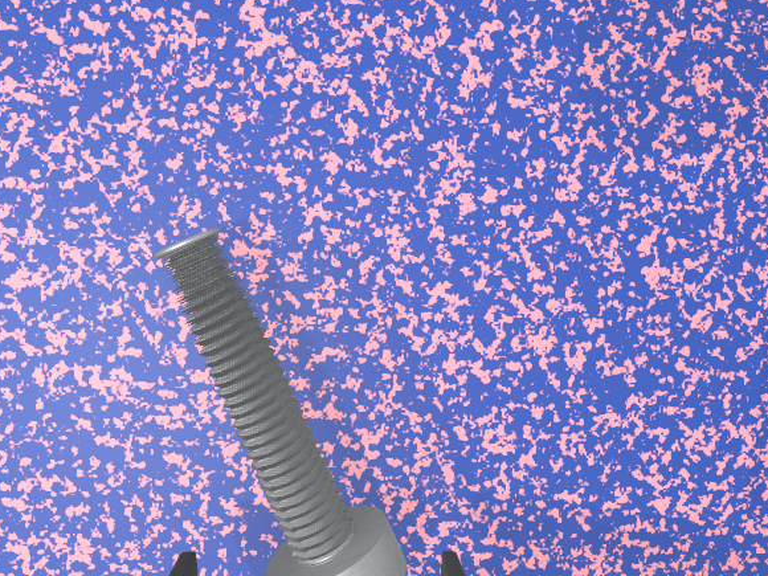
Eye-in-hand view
Input: Forward distance along the approach axis, fingertips to point (752, 131)?
[A] 14.3 centimeters [B] 8.1 centimeters [C] 4.6 centimeters
Output: C
Input: where's point (211, 69) from the tool tip, lateral vertical and depth
[A] 2.0 centimeters to the left, then 7.4 centimeters up, then 4.2 centimeters forward [B] 2.0 centimeters to the left, then 7.4 centimeters down, then 4.2 centimeters forward
Output: A
Input: Is point (84, 152) located on the left relative to the gripper in this image?
[A] Yes [B] No
Output: A
Input: Is the closest approach of the TCP's axis to the bolt at pixel (276, 428) within 1 centimeter?
[A] Yes [B] No
Output: B
Input: Along the approach direction, how far is the bolt at pixel (276, 428) past the fingertips?
Output: 0.7 centimeters
